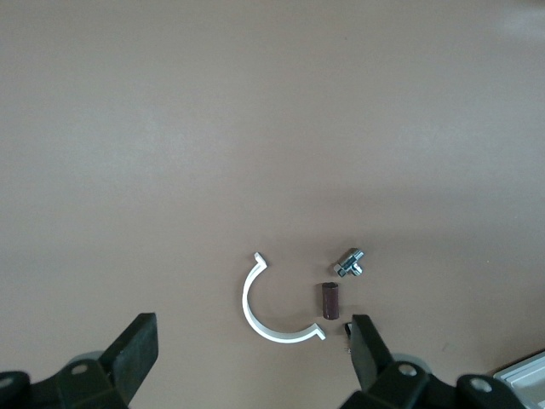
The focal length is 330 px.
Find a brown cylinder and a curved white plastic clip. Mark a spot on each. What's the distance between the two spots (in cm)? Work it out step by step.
Brown cylinder: at (329, 289), depth: about 58.6 cm
Curved white plastic clip: at (278, 336), depth: about 60.2 cm
Offset in the image plane: about 12.9 cm
Depth offset = 60.2 - 58.6 = 1.6 cm
Total distance = sqrt(offset in the image plane^2 + depth offset^2) = sqrt(12.9^2 + 1.6^2) = 13.0 cm
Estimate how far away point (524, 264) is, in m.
0.624
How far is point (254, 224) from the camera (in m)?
0.591
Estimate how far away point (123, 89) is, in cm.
55.4
